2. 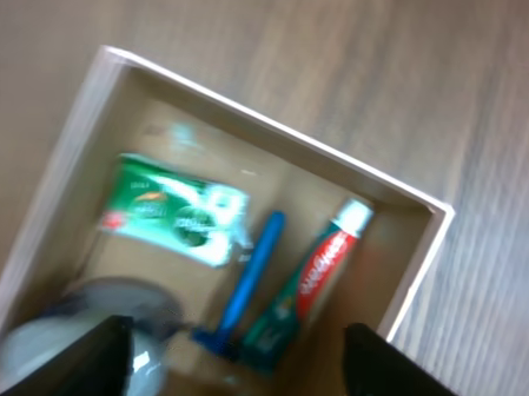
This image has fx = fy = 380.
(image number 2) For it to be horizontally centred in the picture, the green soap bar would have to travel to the right.
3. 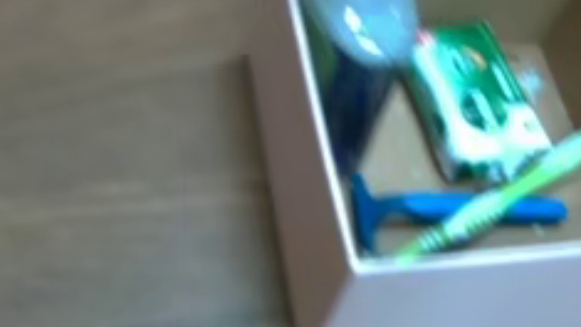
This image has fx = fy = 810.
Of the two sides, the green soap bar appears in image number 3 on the right.
